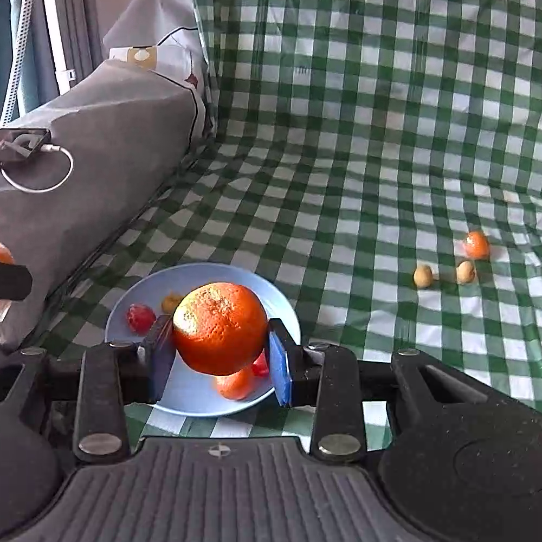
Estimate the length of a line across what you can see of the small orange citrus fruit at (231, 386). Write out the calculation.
Actual size ≈ 3.3 cm
Edges: (217, 391), (253, 380)
Apparent size = √((253 - 217)² + (391 - 380)²) = 38 px
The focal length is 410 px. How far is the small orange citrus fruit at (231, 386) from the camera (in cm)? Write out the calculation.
Depth = focal length × actual size / apparent size = 410 × 3.3 / 38 = 35.6 cm
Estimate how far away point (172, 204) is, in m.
0.61
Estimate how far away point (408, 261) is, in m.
0.51
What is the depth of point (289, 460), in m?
0.05
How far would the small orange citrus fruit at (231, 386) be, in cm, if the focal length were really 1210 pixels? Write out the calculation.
Depth = focal length × actual size / apparent size = 1210 × 3.3 / 38 = 105.1 cm
